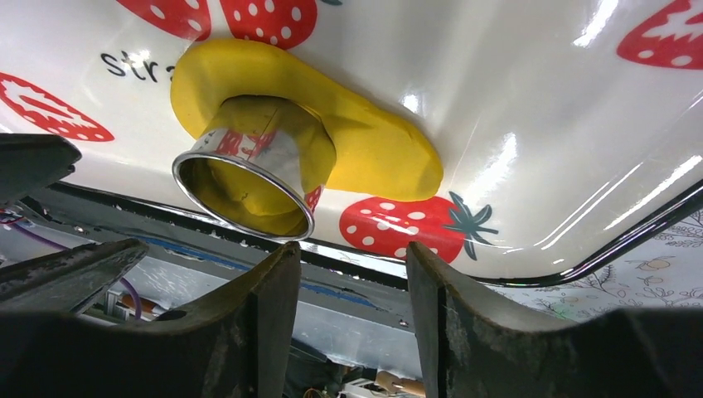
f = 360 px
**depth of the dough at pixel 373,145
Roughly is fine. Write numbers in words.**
fifteen centimetres

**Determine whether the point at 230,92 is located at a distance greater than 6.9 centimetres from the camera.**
yes

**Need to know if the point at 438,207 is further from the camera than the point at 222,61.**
yes

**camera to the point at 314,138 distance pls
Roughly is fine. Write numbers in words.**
fourteen centimetres

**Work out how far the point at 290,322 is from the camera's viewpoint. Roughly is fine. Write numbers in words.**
twelve centimetres

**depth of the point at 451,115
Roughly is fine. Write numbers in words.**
thirteen centimetres

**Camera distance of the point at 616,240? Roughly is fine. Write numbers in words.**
seventeen centimetres

